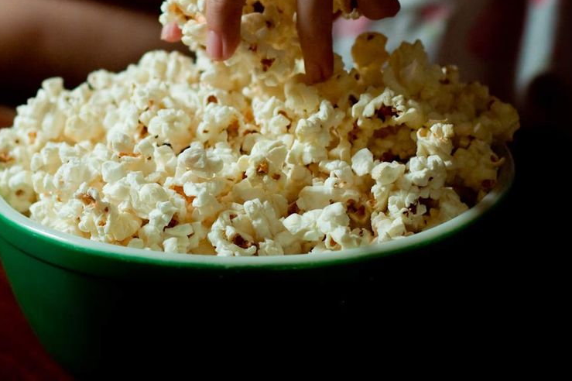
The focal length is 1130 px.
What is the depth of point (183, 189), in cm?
59.5
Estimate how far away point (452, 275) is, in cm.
55.6
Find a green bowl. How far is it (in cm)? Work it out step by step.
Pixel: (234, 289)
Edges: (19, 296), (487, 285)
Size in pixels = √((487 - 19)² + (296 - 285)²) = 468 px
True size ≈ 22.5 cm
Depth = focal length · true size / size in pixels = 1130 · 22.5 / 468 = 54.3 cm
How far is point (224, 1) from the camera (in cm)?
61.0
